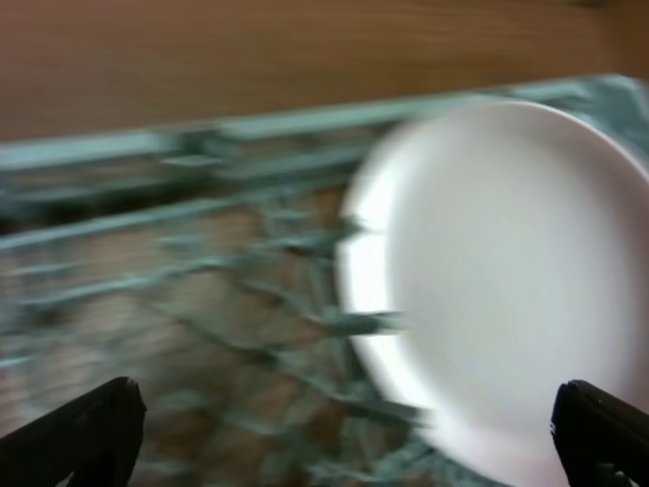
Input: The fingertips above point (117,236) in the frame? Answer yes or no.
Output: No.
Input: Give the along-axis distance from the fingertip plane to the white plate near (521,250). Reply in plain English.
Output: Measured along the approach axis, the fingertips are short of the white plate by 8.1 inches.
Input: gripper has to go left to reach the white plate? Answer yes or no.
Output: no
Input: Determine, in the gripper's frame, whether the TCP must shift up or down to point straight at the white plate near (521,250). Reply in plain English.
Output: In the end effector's frame, the vertical direction toward the white plate near (521,250) is down.
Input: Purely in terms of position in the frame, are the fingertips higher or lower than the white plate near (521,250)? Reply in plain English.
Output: In the frame, the fingertips appear lower than the white plate near (521,250).
